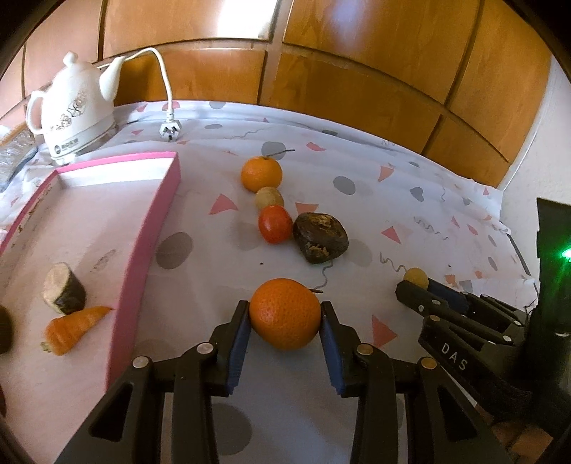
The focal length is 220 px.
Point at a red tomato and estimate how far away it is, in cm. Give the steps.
Location: (274, 221)
Opposite edges: (266, 206), (283, 240)
Apparent span = sqrt((283 - 266)^2 + (240 - 206)^2) = 38 px
Physical span: about 2.9 cm
Distance from the camera = focal length * physical span / apparent span = 220 * 2.9 / 38 = 16.8 cm
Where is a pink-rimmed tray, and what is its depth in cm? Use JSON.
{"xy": [96, 216], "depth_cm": 14.6}
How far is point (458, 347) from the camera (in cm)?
7.5
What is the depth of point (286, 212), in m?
0.17
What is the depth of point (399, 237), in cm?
22.1
